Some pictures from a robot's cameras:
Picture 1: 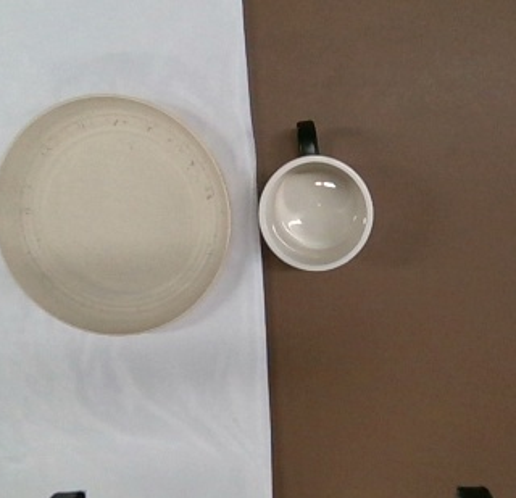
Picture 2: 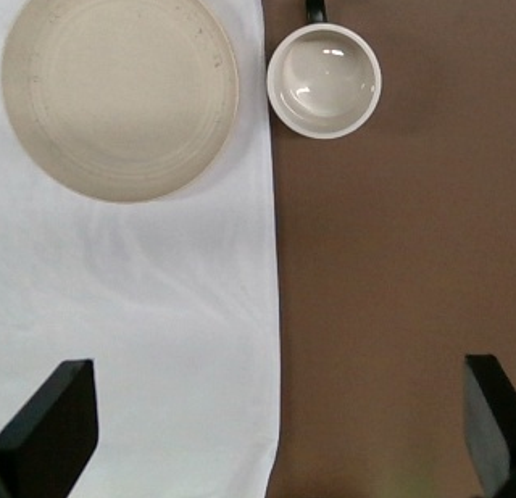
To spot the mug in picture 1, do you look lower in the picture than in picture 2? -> yes
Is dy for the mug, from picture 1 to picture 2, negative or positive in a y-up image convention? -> positive
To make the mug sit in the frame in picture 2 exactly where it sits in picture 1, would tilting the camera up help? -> yes
